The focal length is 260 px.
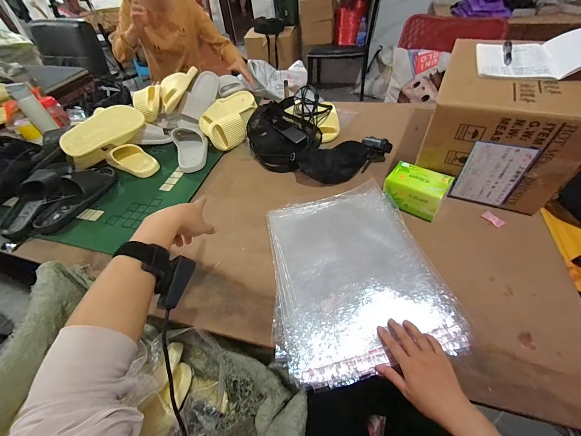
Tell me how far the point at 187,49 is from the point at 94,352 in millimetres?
1410

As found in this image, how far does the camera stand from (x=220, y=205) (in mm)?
723

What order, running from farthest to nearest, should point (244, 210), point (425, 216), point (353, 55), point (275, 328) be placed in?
point (353, 55) → point (244, 210) → point (425, 216) → point (275, 328)

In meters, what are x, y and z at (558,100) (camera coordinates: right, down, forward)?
(0.484, -0.213, 0.464)

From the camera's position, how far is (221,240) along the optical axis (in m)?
0.648

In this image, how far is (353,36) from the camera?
1.888 m

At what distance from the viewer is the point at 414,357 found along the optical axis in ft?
1.345

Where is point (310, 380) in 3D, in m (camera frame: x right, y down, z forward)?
(0.034, 0.275, 0.435)

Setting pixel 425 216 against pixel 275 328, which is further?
pixel 425 216

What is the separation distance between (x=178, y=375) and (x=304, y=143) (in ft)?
2.260

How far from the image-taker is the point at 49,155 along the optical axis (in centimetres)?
79.9

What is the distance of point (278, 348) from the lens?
0.480 m

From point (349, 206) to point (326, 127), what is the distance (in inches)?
13.48

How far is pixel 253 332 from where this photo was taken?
0.503 metres

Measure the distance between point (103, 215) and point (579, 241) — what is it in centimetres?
116.9

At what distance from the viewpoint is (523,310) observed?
466 mm

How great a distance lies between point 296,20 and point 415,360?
241.0cm

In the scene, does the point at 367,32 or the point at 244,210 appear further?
the point at 367,32

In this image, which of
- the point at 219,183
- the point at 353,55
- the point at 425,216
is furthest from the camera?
the point at 353,55

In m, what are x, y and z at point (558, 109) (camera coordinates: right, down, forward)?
(0.470, -0.191, 0.451)

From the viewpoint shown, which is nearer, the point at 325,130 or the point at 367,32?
the point at 325,130

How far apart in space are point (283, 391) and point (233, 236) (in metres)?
0.355

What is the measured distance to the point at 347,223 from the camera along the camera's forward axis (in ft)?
2.052
